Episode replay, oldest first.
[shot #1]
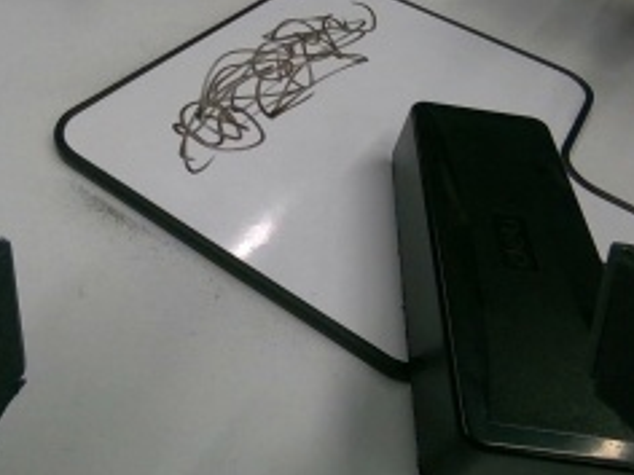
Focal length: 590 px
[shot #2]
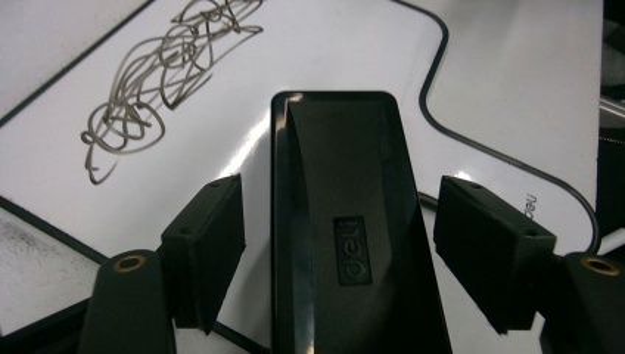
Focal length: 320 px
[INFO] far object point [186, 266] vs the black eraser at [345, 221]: black eraser at [345, 221]
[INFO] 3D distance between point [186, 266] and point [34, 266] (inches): 4
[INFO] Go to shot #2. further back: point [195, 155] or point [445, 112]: point [445, 112]
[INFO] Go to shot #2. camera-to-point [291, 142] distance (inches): 4
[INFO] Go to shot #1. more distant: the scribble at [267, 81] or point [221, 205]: scribble at [267, 81]
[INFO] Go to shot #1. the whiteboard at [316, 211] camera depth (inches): 8
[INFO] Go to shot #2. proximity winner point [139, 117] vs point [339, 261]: point [339, 261]
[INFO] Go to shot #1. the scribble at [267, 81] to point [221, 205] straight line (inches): 3
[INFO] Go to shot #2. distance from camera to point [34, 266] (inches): 5
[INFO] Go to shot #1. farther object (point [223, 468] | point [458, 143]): point [458, 143]
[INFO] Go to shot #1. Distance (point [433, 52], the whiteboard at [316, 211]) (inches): 5
